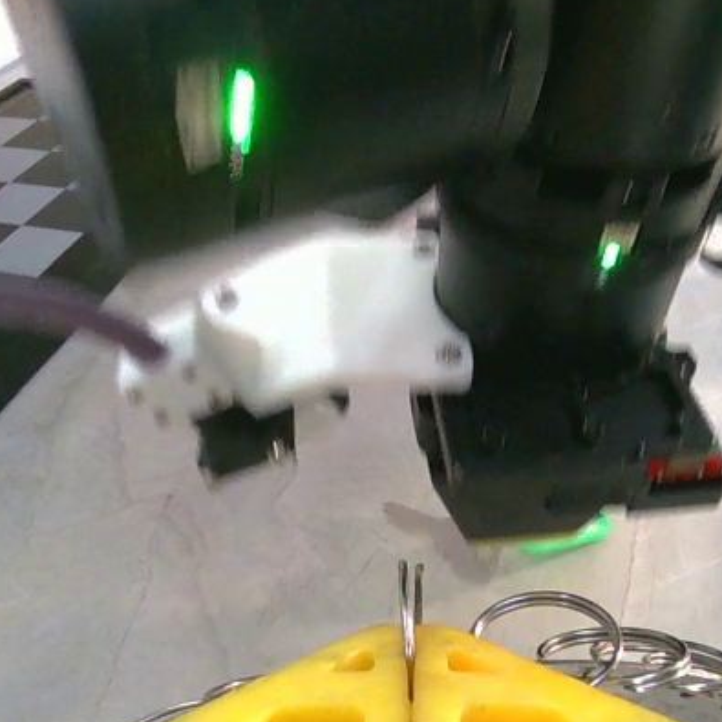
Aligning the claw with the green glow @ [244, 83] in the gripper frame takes 1.8 cm left and 6.9 cm up.
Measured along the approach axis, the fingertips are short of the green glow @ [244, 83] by 1.5 cm.
